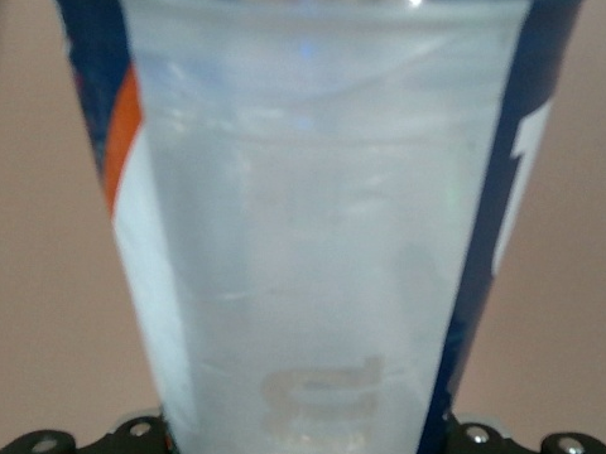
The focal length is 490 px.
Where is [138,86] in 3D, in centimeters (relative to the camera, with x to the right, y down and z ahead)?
(-2.9, -2.5, 8.8)

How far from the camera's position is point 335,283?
0.083m

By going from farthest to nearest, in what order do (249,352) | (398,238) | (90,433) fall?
(90,433) → (398,238) → (249,352)

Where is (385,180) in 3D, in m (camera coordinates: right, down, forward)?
(0.022, -0.012, 0.126)

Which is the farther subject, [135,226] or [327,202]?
[327,202]

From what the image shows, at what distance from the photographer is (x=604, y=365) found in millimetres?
234

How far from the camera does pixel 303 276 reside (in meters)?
0.084

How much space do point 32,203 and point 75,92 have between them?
0.234 ft

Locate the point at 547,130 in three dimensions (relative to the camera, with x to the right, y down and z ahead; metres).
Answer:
(0.128, -0.051, 0.245)

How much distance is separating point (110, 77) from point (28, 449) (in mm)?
83

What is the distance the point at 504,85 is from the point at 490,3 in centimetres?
3.4

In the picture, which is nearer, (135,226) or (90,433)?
(135,226)

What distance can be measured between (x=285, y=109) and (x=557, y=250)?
0.626 feet

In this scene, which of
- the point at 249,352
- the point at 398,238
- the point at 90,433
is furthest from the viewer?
the point at 90,433

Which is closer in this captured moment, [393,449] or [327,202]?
[393,449]

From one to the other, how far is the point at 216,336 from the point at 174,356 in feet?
0.034

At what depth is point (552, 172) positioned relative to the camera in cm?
24.4

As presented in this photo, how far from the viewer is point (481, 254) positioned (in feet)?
0.332

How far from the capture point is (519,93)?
0.096 metres

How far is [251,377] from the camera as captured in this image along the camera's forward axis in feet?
0.260

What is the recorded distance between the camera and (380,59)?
11.1 cm

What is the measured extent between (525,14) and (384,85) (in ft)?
0.123

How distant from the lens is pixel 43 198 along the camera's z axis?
0.303 meters
